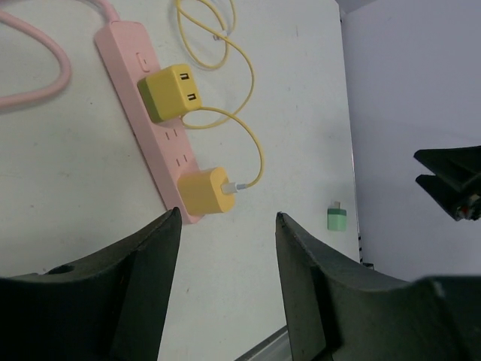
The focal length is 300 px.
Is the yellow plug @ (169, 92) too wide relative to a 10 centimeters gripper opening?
no

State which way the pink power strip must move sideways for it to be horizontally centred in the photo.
right

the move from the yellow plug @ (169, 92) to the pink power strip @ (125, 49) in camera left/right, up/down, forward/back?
left by 4.1 centimeters; up by 4.1 centimeters; forward by 0.7 centimeters

